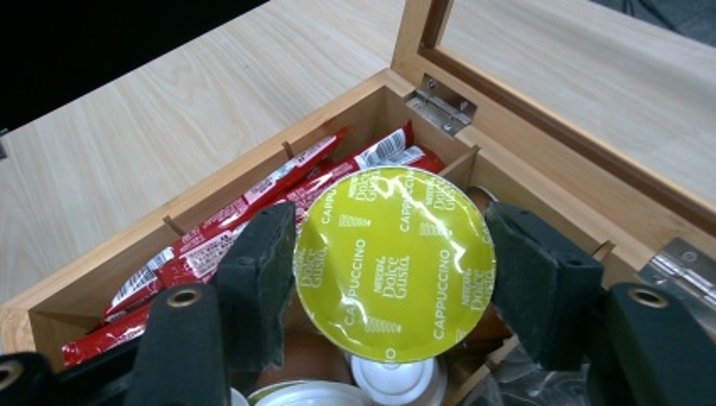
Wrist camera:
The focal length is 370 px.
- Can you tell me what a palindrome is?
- A palindrome is a word or phrase that reads the same forwards and backwards, such as 'level'.
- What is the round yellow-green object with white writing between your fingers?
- It is a Nescafé Dolce Gusto cappuccino capsule.
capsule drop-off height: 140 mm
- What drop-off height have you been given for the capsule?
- 140 mm
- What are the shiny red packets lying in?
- A wooden box
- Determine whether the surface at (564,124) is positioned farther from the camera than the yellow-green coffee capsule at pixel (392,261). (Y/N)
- Y.
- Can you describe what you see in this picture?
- A black gripper holds a yellow-green cappuccino capsule over an open wooden box with red packets and other capsules inside, on a pale wood-grain table.
